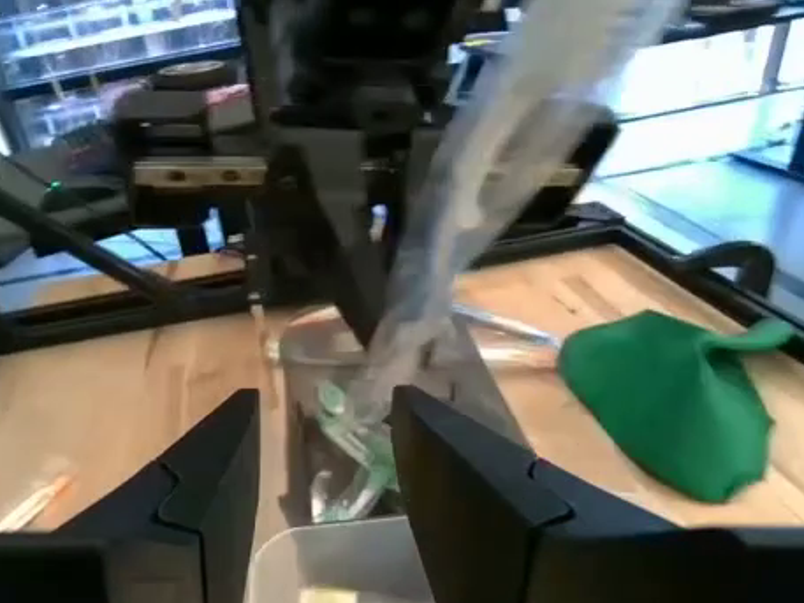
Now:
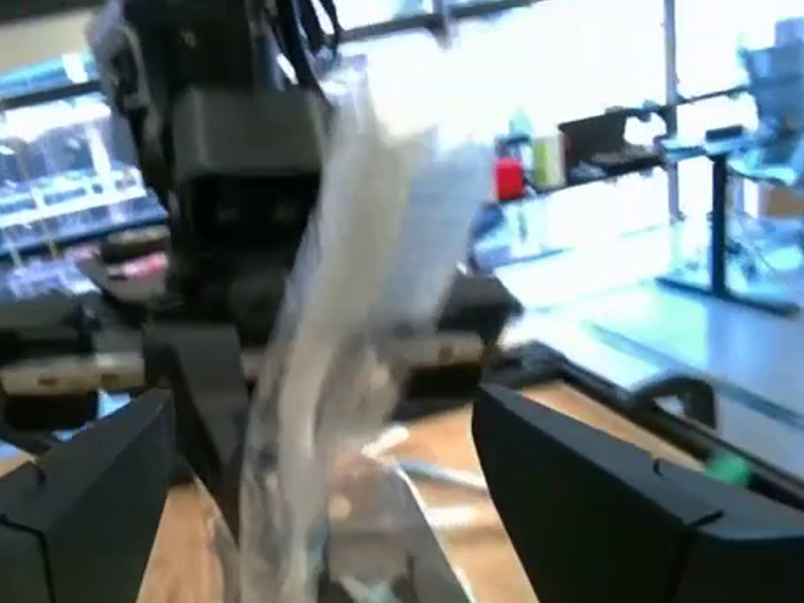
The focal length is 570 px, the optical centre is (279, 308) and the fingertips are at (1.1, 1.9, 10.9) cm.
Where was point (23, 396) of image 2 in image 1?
[153, 189]
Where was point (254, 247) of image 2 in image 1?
[373, 57]
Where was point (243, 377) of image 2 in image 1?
[364, 180]
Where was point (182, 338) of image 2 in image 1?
[309, 138]
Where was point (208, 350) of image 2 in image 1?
[334, 151]
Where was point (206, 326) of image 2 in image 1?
[332, 129]
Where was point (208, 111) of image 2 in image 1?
out of view
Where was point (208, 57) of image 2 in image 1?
out of view
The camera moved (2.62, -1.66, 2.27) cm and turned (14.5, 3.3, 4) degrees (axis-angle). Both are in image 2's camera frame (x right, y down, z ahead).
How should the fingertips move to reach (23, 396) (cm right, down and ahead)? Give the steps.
In image 1: (153, 189)
Lens distortion: small
Corrected for the turn = (153, 189) rotated by (-14.5, -3.3, -4) degrees = (118, 344)
Parallax in x = 118 − 23 = 95 px
Pixels from centre = 118 − 279 = -161 px
Depth = (focal length × move right − pixels from centre × move ahead) / parallax = (570 × 2.62 − (-161) × 2.27) / 95 = (1493.4 − (-365.47)) / 95 = 1858.87 / 95 = 19.6 cm
Right of the camera = (x − centre x) × depth / focal length = (23 − 279) × 19.6 / 570 = -8.8 cm
Down from the camera = (y − centre y) × depth / focal length = (396 − 308) × 19.6 / 570 = 3.0 cm
Offset = (right, down, depth) − fingertips = (-8.8, 3.0, 19.6) − (1.1, 1.9, 10.9) = (-9.9, 1.1, 8.7) cm
If I closed now, would that point be between the fingertips? no
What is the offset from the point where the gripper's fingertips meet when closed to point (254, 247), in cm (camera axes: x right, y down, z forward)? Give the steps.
In image 1: (373, 57)
Lens distortion: small
Corrected for the turn = (373, 57) rotated by (-14.5, -3.3, -4) degrees = (322, 212)
Parallax in x = 322 − 254 = 68 px
Pixels from centre = 322 − 279 = 43 px
Depth = (focal length × move right − pixels from centre × move ahead) / parallax = (570 × 2.62 − 43 × 2.27) / 68 = (1493.4 − 97.61) / 68 = 1395.79 / 68 = 20.5 cm
Right of the camera = (x − centre x) × depth / focal length = (254 − 279) × 20.5 / 570 = -0.9 cm
Down from the camera = (y − centre y) × depth / focal length = (247 − 308) × 20.5 / 570 = -2.2 cm
Offset = (right, down, depth) − fingertips = (-0.9, -2.2, 20.5) − (1.1, 1.9, 10.9) = (-2.0, -4.1, 9.6) cm
If I closed now, would that point be between the fingertips? no
